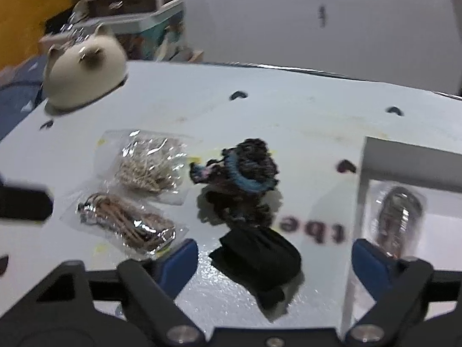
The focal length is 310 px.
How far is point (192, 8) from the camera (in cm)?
112.8
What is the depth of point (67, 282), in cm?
7.2
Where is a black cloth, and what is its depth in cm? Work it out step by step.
Position in the image: (255, 257)
Endpoints: (227, 233), (285, 283)
Apparent span = √((285 − 227)² + (283 − 233)²) = 77 px
Actual span ≈ 6.8 cm
Depth = focal length × actual span / apparent span = 310 × 6.8 / 77 = 27.4 cm
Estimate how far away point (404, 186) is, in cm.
36.0
